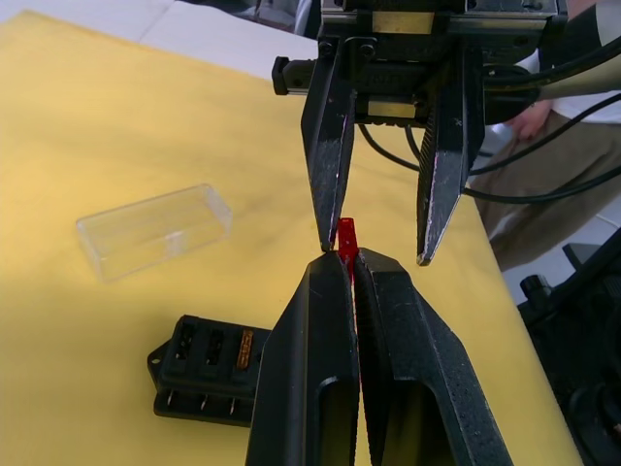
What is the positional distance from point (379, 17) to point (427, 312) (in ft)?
0.315

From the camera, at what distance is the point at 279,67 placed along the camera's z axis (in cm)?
17.5

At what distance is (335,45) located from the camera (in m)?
0.128

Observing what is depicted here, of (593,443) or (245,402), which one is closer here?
(245,402)

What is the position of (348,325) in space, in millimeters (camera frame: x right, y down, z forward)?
(7, 16, 65)

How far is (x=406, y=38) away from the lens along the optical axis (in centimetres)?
12.4

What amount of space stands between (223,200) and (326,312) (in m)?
0.267

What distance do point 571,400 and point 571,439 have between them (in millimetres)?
98

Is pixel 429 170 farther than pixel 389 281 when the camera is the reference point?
Yes

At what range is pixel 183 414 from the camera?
19.2 cm

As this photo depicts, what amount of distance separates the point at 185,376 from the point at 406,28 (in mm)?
179

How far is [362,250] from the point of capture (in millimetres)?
94

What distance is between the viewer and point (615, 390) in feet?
1.055

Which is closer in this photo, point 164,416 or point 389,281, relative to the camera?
point 389,281

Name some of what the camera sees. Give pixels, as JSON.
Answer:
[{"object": "clear cover", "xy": [153, 230]}]

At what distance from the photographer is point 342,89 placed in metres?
0.124

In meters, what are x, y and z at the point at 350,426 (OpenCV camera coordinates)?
(0.007, 0.031, 0.060)

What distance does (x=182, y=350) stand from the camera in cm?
19.7
